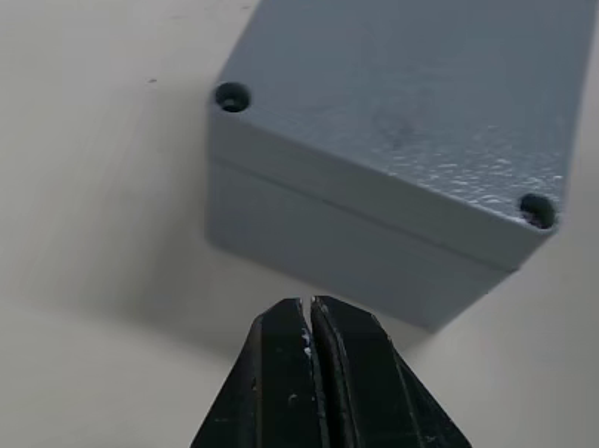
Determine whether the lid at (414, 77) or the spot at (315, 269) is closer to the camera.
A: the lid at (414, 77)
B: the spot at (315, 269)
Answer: A: the lid at (414, 77)
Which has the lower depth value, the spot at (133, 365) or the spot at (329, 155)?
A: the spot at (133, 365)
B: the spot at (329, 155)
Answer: B: the spot at (329, 155)
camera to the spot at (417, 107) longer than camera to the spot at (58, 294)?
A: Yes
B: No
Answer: B: No
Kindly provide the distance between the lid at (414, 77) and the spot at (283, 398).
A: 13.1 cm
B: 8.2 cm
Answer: B: 8.2 cm
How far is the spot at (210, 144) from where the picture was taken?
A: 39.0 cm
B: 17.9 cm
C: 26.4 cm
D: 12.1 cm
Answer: D: 12.1 cm
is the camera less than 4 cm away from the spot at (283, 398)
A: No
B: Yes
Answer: A: No
